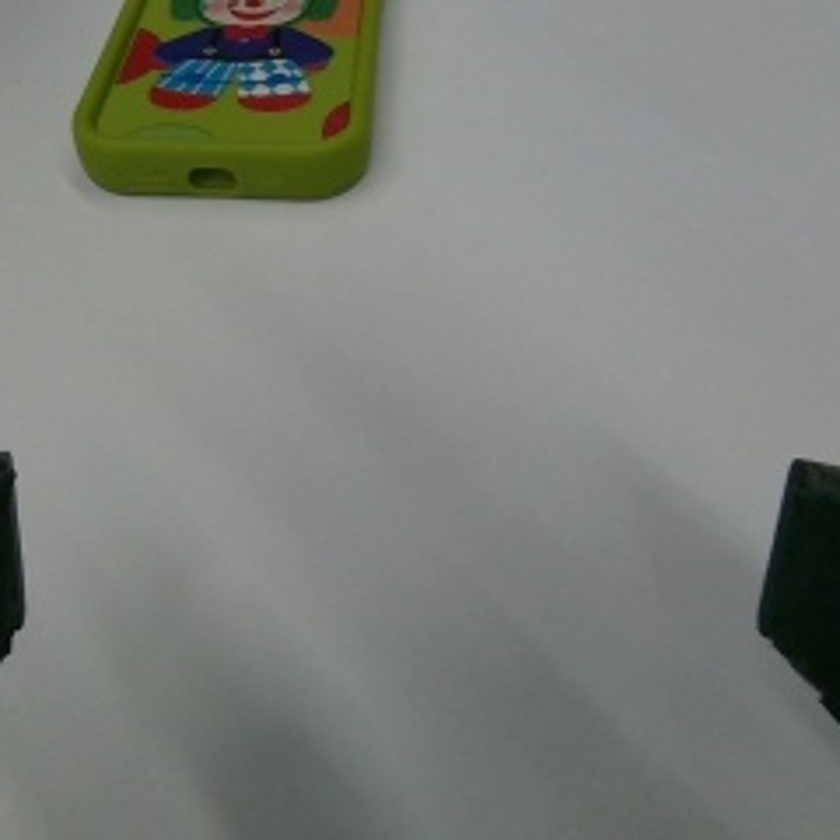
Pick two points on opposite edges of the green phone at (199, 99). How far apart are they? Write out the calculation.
True span ≈ 7.4 cm
Edges: (82, 99), (372, 99)
Apparent span = 372 − 82 = 290 px
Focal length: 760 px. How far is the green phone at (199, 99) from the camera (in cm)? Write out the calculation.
Depth = focal length × true span / apparent span = 760 × 7.4 / 290 = 19.4 cm
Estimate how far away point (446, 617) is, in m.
0.131
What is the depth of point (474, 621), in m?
0.130
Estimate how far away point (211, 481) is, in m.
0.148
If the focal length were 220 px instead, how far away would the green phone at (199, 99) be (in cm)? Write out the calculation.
Depth = focal length × true span / apparent span = 220 × 7.4 / 290 = 5.6 cm
